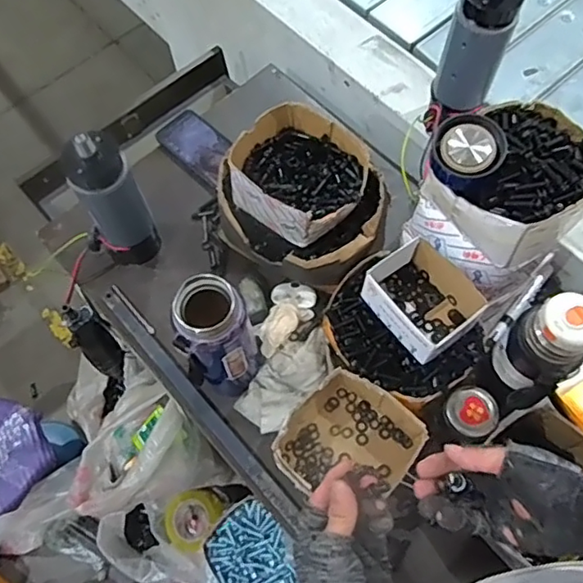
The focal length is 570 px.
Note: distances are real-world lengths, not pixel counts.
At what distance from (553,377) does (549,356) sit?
0.028 metres

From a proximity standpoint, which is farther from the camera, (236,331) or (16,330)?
(16,330)

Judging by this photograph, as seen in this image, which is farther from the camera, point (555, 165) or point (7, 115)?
point (7, 115)

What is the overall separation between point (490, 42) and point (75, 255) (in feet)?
2.072

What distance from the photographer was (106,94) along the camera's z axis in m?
1.706

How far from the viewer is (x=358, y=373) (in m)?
0.675

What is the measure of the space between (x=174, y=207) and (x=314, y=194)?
25.0 cm

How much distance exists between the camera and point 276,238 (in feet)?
2.477

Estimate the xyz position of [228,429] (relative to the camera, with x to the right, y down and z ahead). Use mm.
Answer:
(-81, 176, 722)

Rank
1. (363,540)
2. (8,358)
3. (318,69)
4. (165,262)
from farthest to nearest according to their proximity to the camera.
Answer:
(8,358)
(318,69)
(165,262)
(363,540)

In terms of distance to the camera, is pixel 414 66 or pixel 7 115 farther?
pixel 7 115

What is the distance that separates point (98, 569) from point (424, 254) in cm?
103.7

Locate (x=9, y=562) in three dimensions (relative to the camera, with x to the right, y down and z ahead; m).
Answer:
(-0.612, 0.589, 1.226)

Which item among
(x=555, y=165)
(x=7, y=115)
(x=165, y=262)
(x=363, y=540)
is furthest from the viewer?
(x=7, y=115)

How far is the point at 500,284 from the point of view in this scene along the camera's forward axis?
65.1cm

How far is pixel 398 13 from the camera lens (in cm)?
92.5

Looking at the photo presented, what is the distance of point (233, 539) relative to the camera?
0.933 meters

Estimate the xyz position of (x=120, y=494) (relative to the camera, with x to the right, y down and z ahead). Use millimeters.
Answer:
(-270, 320, 894)

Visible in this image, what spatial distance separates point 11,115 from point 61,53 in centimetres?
27.8

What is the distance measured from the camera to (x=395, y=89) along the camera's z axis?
0.856 m

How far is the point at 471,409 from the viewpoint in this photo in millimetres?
675

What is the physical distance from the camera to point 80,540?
4.057 feet

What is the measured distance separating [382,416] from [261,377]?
16.3 centimetres
